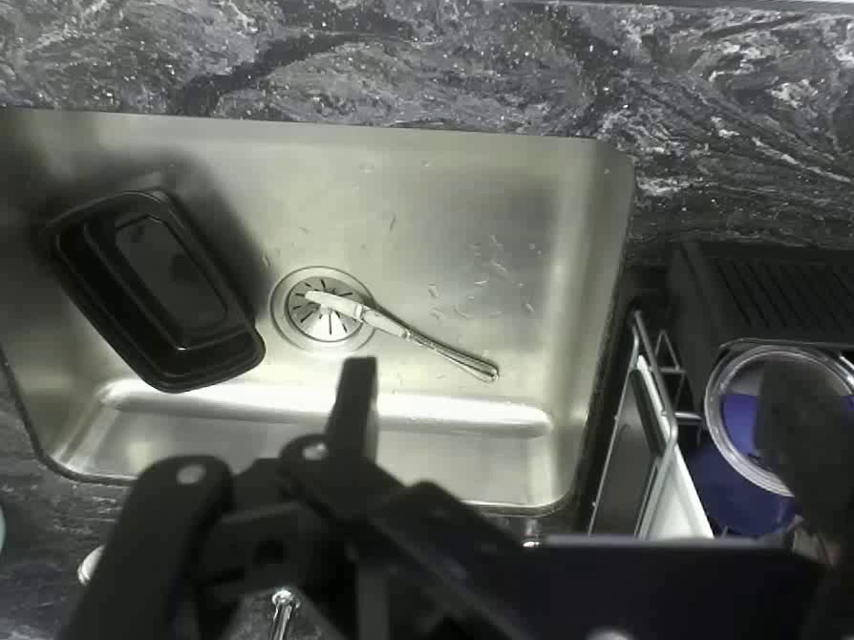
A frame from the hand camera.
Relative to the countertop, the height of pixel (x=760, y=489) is 0.178 m.
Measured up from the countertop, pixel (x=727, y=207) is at 0.000 m.
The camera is 0.455 m above the countertop.
